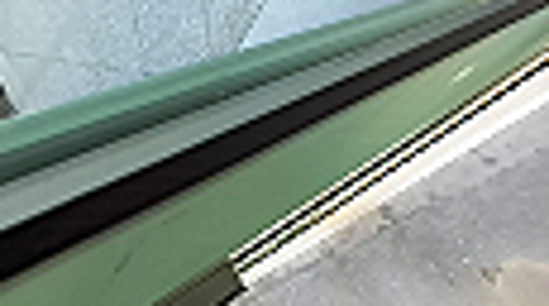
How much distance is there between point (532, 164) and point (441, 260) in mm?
356

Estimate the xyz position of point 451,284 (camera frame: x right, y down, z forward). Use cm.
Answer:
(47.0, 35.2, 121.8)

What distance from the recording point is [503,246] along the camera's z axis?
110.7 centimetres

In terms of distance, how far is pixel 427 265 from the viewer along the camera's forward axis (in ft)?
4.107

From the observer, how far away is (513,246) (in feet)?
3.582

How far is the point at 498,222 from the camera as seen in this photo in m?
1.098

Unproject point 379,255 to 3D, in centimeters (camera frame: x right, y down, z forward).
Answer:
(31.2, 30.8, 134.3)

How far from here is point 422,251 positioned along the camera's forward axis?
4.090 feet

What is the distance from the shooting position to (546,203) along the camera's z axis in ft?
3.353

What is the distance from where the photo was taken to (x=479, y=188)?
1.109 m

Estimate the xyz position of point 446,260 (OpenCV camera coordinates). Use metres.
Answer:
(0.456, 0.287, 1.210)

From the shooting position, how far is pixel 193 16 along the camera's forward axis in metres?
1.312

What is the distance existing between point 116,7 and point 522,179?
1272mm

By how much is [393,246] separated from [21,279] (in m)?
1.246

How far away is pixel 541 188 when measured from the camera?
3.346 feet
